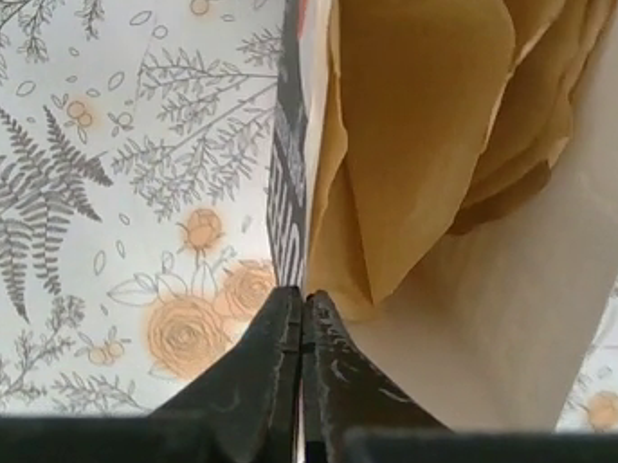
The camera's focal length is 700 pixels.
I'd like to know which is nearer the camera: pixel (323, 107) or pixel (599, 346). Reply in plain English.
Checking pixel (323, 107) against pixel (599, 346), the one with less depth is pixel (323, 107).

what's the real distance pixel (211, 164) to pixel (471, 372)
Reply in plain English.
Straight-line distance, pixel (211, 164) to pixel (471, 372): 19.7 cm.

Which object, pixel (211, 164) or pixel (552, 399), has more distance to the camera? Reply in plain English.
Comparing pixel (211, 164) with pixel (552, 399), the object at greater depth is pixel (211, 164).

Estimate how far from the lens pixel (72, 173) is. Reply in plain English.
The distance from the camera to pixel (72, 173) is 34.6 cm.

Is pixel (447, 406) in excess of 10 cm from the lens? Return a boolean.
True

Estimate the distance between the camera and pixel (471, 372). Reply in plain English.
From the lens, pixel (471, 372) is about 17.9 cm away.

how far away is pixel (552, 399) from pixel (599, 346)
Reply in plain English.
The Euclidean distance from pixel (599, 346) to pixel (552, 399) measures 21.0 cm.

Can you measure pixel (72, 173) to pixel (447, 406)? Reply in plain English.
distance from pixel (72, 173) to pixel (447, 406) is roughly 24.0 cm

